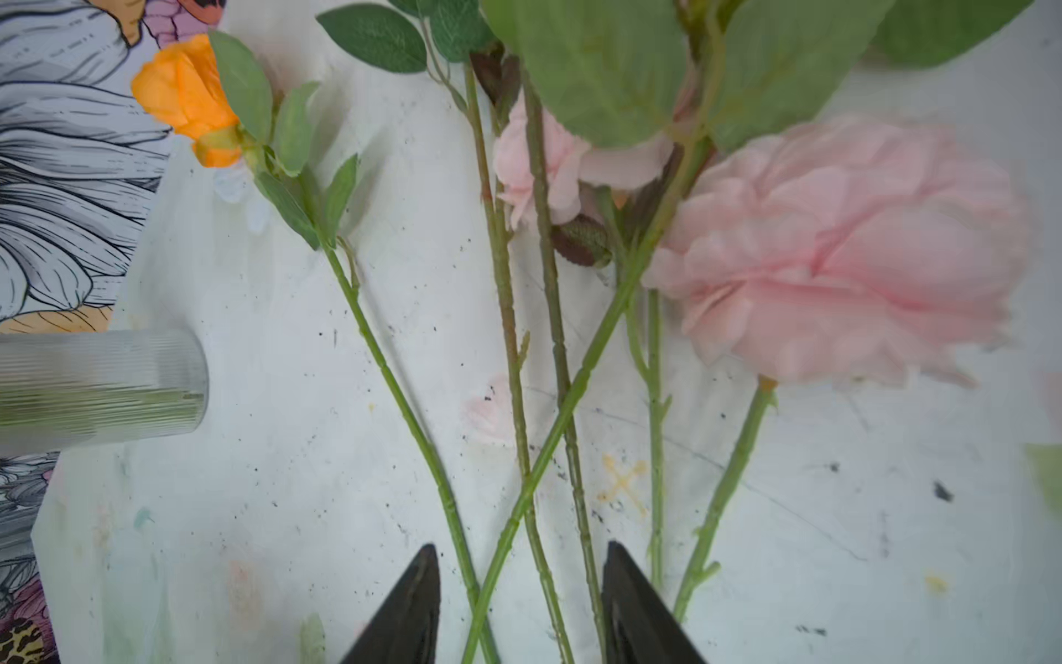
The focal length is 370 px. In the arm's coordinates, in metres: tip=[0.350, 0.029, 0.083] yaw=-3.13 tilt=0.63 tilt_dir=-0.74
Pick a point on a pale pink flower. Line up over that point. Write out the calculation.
Pale pink flower: pixel (842, 254)
Going straight down, the gripper lands at: (604, 465)
Offset right in the image ≈ 0.065 m
Offset up in the image ≈ 0.069 m
Image right, in the arm's axes = (cos(yaw), sin(yaw)) = (cos(-3.13), sin(-3.13)) = (-1.000, -0.012)
Image up, in the arm's axes = (-sin(yaw), cos(yaw)) = (0.012, -1.000)
Move = offset right * image right + offset up * image up = 0.065 * (-1.000, -0.012) + 0.069 * (0.012, -1.000) = (-0.064, -0.070) m
Target = tip + move = (0.350, 0.029) + (-0.064, -0.070) = (0.286, -0.041) m
Distance to move = sqrt((-0.064)^2 + (-0.070)^2) = 0.095 m
Already lined up (within 0.02 m)? 0.095 >= 0.02, so no
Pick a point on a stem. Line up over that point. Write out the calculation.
Stem: pixel (698, 572)
Going straight down, the gripper lands at: (604, 465)
Offset right in the image ≈ 0.039 m
Offset up in the image ≈ -0.033 m
Image right, in the arm's axes = (cos(yaw), sin(yaw)) = (cos(-3.13), sin(-3.13)) = (-1.000, -0.012)
Image up, in the arm's axes = (-sin(yaw), cos(yaw)) = (0.012, -1.000)
Move = offset right * image right + offset up * image up = 0.039 * (-1.000, -0.012) + (-0.033) * (0.012, -1.000) = (-0.039, 0.033) m
Target = tip + move = (0.350, 0.029) + (-0.039, 0.033) = (0.311, 0.062) m
Distance to move = sqrt((-0.039)^2 + 0.033^2) = 0.051 m
Already lined up (within 0.02 m)? 0.051 >= 0.02, so no
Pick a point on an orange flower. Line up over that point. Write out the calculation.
Orange flower: pixel (178, 93)
Going straight down, the gripper lands at: (604, 465)
Offset right in the image ≈ -0.250 m
Offset up in the image ≈ 0.186 m
Image right, in the arm's axes = (cos(yaw), sin(yaw)) = (cos(-3.13), sin(-3.13)) = (-1.000, -0.012)
Image up, in the arm's axes = (-sin(yaw), cos(yaw)) = (0.012, -1.000)
Move = offset right * image right + offset up * image up = -0.250 * (-1.000, -0.012) + 0.186 * (0.012, -1.000) = (0.252, -0.183) m
Target = tip + move = (0.350, 0.029) + (0.252, -0.183) = (0.602, -0.154) m
Distance to move = sqrt(0.252^2 + (-0.183)^2) = 0.311 m
Already lined up (within 0.02 m)? 0.311 >= 0.02, so no
